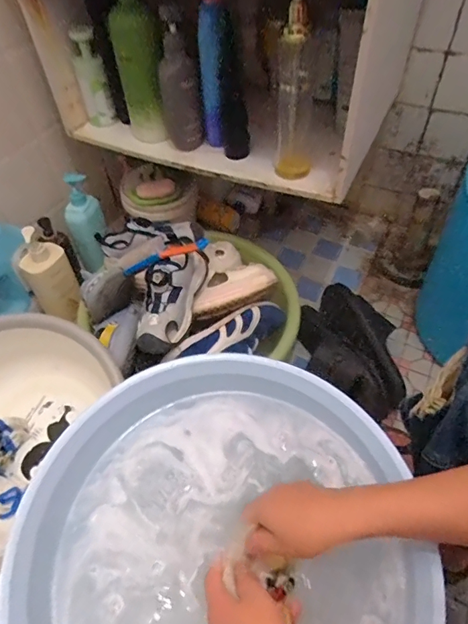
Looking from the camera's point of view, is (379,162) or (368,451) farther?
(379,162)

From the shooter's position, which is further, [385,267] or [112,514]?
[385,267]

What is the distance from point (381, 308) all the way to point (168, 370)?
25.16 inches

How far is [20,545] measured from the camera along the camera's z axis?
1.257 ft

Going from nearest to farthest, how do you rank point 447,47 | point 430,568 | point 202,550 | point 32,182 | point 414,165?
point 430,568, point 202,550, point 447,47, point 32,182, point 414,165

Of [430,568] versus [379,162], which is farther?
[379,162]

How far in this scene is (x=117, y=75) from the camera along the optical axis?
0.75 meters

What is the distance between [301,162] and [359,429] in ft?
1.49

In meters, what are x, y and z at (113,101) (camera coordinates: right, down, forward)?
(-0.236, -0.411, 0.809)

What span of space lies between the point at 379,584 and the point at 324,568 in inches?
2.09

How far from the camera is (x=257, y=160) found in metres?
0.73

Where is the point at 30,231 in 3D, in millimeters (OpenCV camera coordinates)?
(-365, -145, 742)

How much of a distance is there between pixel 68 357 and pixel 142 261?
227 mm

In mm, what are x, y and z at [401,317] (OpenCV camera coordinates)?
(386, 12, 951)

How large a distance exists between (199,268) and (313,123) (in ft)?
1.00

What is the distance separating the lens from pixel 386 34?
892 mm

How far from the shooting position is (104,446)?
1.599ft

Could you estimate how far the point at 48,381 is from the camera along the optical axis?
72.6 cm

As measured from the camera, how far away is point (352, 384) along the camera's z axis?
30.88 inches

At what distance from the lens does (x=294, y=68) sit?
0.59 m

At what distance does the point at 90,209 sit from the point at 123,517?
659mm

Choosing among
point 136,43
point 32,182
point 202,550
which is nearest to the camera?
point 202,550

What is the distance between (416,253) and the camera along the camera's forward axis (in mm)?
1007
